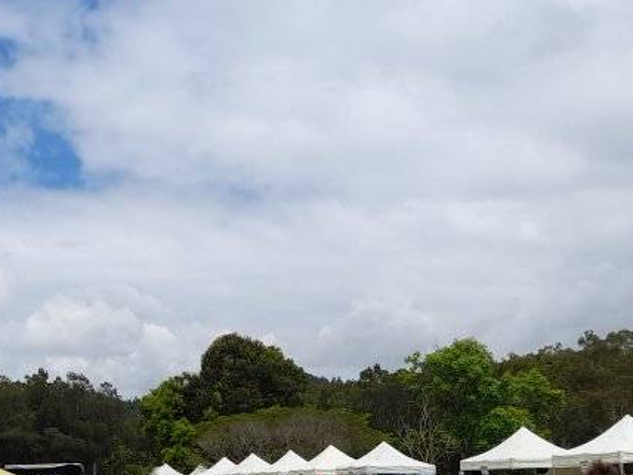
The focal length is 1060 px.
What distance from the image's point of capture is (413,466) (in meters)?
33.4

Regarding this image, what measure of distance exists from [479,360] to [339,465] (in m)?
23.5

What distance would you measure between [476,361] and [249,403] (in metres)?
17.2

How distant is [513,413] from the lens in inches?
2173

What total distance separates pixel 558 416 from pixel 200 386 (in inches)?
886

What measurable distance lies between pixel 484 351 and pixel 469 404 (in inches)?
118

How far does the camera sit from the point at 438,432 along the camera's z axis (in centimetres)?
5966

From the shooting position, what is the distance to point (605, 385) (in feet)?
199

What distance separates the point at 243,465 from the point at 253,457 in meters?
0.60

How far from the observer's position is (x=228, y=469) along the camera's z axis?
39.9 metres

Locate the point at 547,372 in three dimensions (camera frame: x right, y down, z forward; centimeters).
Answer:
(1402, 834, 6578)

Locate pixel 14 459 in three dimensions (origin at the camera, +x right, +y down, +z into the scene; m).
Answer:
(-20.82, 15.26, 70.03)

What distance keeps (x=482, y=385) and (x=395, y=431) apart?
15707mm

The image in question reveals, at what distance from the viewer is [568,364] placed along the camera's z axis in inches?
2546

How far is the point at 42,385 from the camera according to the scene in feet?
245

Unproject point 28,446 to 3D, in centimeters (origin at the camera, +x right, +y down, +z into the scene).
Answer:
(-1957, 1418, 6940)

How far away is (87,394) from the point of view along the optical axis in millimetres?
76183

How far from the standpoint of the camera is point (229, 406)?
67506 millimetres
